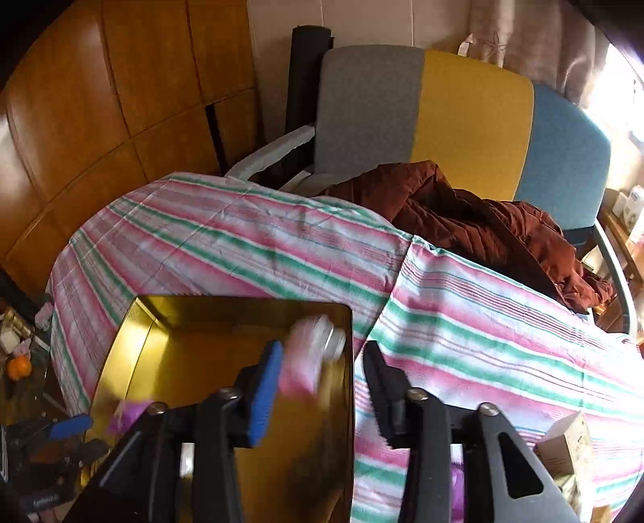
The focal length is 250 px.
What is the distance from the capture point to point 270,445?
19.3cm

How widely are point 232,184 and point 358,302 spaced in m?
0.41

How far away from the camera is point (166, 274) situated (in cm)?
34.5

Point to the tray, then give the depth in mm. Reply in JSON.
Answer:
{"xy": [193, 322], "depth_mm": 282}

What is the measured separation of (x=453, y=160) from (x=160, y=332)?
0.86 m

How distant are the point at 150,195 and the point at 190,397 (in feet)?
1.96

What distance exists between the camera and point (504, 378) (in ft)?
0.69

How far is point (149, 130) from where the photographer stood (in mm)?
627

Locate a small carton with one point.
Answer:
(568, 447)

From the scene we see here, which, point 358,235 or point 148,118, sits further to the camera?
point 148,118

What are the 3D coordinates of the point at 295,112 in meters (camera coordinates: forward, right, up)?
(0.842, -0.105, 0.700)

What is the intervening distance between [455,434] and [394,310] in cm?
22.5

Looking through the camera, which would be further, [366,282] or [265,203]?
[265,203]

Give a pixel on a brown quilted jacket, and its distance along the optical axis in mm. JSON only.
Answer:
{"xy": [462, 217], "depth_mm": 403}

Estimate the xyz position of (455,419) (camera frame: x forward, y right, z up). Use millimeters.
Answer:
(65, 45, -46)

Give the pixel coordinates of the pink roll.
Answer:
(310, 354)

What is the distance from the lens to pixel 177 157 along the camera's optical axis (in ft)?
2.64

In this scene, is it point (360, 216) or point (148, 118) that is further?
point (148, 118)

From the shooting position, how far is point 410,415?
6.8 centimetres

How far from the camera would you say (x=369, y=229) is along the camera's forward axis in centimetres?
37.3

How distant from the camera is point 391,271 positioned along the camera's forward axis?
31.4cm
